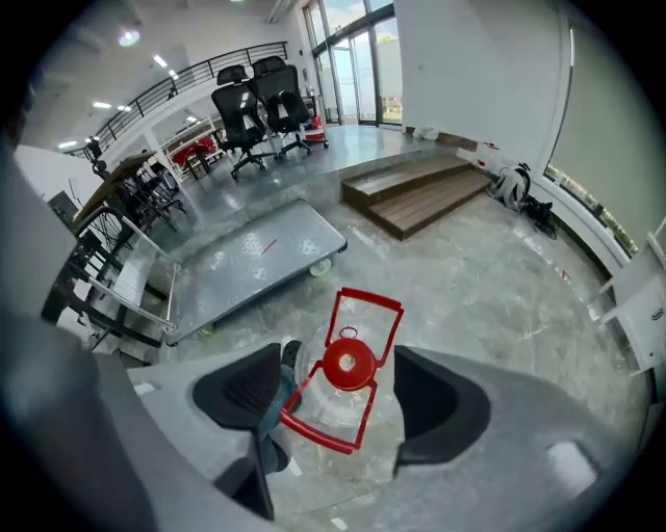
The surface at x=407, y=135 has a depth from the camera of 80.0 inches.
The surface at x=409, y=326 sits 25.1 inches from the camera.
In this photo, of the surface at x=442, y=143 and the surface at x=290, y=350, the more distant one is the surface at x=442, y=143.
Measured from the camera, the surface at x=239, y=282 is 27.8 inches away.
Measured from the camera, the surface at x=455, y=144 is 64.1 inches away.
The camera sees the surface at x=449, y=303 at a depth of 26.2 inches.
